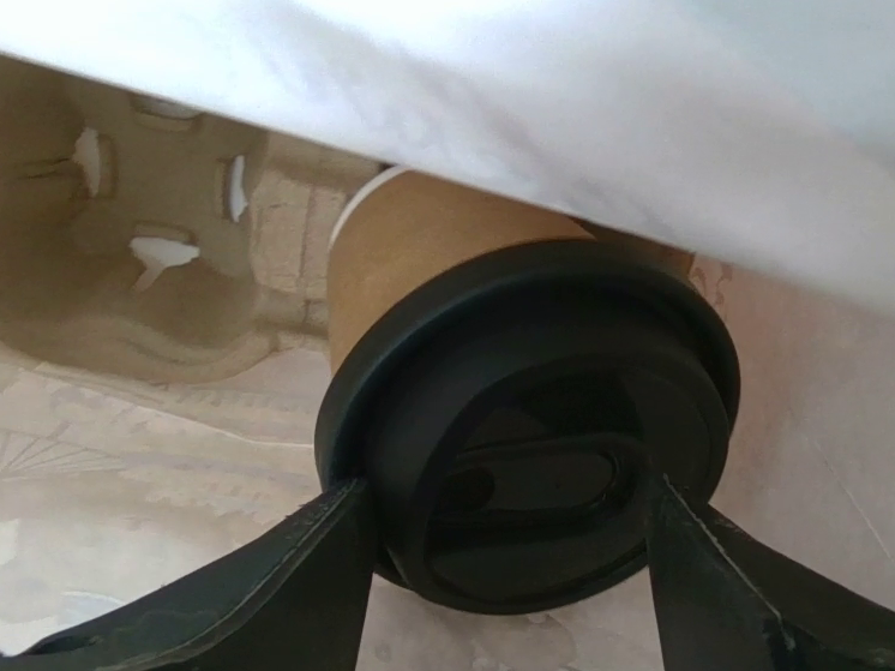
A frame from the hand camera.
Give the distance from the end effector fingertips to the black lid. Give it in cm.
About 2.4 cm
